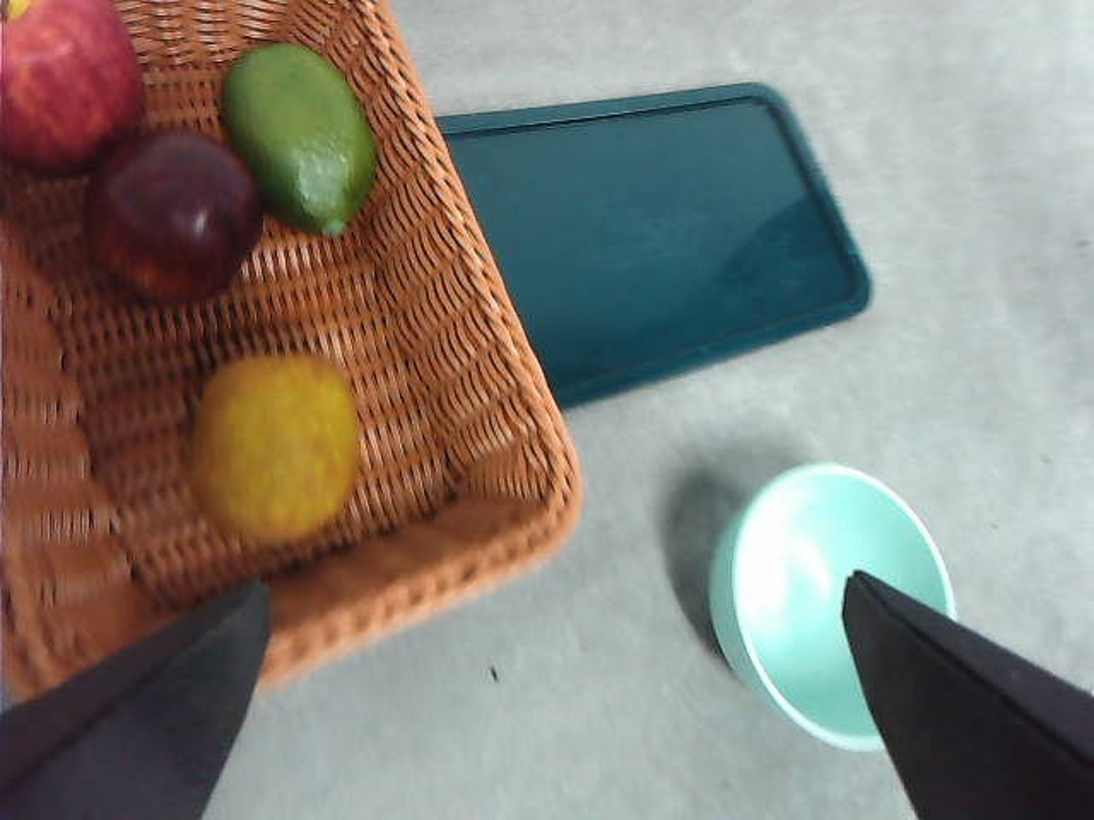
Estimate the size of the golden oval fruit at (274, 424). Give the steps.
True span ≈ 6.9 cm
Opposite edges: (274, 354), (274, 544)
Apparent span = 544 - 354 = 190 px
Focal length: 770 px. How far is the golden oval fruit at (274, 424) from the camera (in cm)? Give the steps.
Depth = focal length · true span / apparent span = 770 · 6.9 / 190 = 28.0 cm
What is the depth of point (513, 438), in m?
0.32
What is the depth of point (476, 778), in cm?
32.0
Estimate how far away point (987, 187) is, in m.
0.56
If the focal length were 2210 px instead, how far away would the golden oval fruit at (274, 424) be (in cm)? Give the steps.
Depth = focal length · true span / apparent span = 2210 · 6.9 / 190 = 80.3 cm
